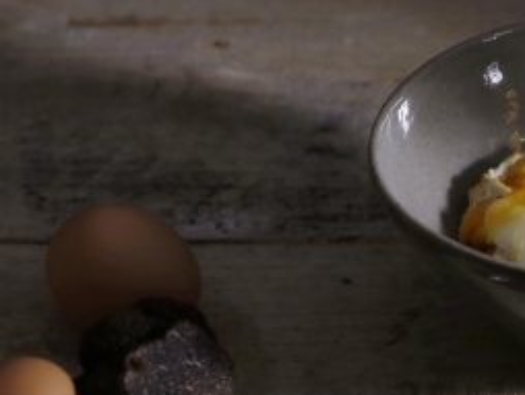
Q: Tell me the distance between the camera and the brown egg at (116, 261).
A: The depth is 73.8cm.
Q: Distance of pixel (50, 137) from the lens?
A: It's roughly 90.5cm from the lens.
Q: I need to know: is pixel (358, 236) nearer the camera than the dark lumpy truffle at (151, 383) is?
A: no
Q: What's the depth of pixel (166, 38) in this frame?
A: Roughly 99.4cm.
